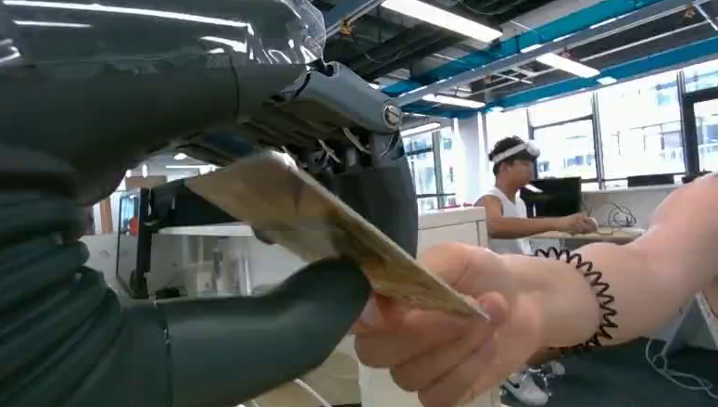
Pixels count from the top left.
Which is the more distant of pixel (447, 222) and pixel (392, 399)? Answer in a sentence.
=> Ranking pixel (447, 222) and pixel (392, 399) by depth, the farther comes out as pixel (447, 222).
how far away is pixel (519, 153) from the camera in this shot
Answer in a sentence.
=> As far as I can tell, pixel (519, 153) is 199.3 centimetres from the camera.
How far into the scene is pixel (186, 220), counting from the camera? Answer in a sentence.
=> Along the camera's viewing axis, pixel (186, 220) is 94.2 centimetres out.
